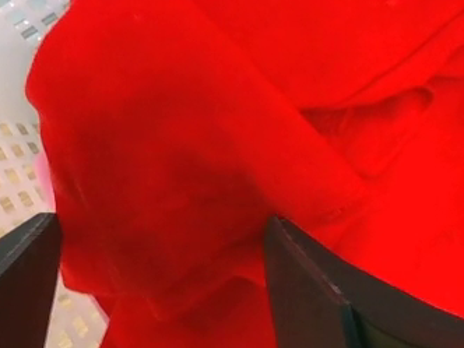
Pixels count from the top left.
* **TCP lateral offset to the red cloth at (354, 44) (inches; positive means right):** 2.1
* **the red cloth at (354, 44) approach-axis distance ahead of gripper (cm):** 3.6
